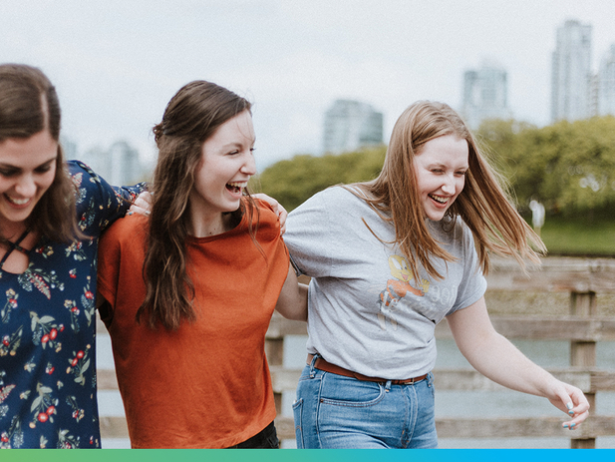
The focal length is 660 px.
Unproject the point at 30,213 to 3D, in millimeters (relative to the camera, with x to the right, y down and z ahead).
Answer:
(-595, -38, 1408)

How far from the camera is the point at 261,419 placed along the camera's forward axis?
5.90 ft

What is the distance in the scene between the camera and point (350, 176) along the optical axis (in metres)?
47.0

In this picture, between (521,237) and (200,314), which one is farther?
(521,237)

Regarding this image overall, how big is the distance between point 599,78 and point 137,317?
60957 mm

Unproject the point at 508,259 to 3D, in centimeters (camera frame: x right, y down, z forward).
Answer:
(110, 16, 359)

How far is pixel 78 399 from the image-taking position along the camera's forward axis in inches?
58.5

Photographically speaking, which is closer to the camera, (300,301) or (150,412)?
(150,412)

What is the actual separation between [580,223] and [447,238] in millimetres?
36964

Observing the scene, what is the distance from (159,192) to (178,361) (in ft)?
1.43

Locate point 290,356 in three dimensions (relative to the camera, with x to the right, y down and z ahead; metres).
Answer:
(-0.28, 2.09, 10.95)

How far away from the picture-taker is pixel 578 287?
3.40 meters

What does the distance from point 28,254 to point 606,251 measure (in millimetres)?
32183

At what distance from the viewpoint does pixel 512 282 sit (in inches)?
129

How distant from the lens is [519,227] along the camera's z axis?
2.10 meters

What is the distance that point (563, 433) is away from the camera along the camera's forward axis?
337 centimetres

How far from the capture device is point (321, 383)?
1895 mm

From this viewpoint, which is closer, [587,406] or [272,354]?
[587,406]

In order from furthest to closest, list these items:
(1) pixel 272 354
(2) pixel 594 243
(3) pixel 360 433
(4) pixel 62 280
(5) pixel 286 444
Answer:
(2) pixel 594 243, (5) pixel 286 444, (1) pixel 272 354, (3) pixel 360 433, (4) pixel 62 280

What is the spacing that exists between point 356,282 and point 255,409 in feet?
1.46

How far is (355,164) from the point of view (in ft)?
158

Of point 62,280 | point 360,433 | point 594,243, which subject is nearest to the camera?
point 62,280

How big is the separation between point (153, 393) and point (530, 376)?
1126 millimetres
